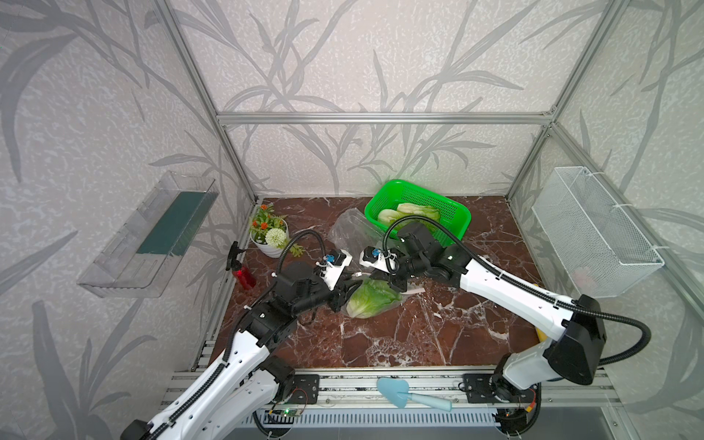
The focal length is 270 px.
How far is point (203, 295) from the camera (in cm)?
92.0
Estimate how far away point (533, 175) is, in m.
1.11
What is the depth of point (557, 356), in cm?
44.6
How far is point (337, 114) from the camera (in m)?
0.96
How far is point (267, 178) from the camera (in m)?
1.19
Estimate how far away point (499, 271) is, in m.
0.51
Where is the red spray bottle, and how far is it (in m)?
(247, 280), 0.916 m
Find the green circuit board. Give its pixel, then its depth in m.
(284, 412), 0.716 m
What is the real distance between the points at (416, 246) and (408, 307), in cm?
39.1
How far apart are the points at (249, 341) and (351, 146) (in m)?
0.79
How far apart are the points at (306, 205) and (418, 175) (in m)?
0.52
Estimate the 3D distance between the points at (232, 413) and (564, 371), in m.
0.61
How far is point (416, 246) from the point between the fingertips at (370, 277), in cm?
20.2
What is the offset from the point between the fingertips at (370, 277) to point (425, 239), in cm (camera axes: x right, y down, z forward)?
12.0, -11.4, -15.5
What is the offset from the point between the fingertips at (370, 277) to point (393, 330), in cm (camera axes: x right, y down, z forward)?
7.6, 19.5, 11.9
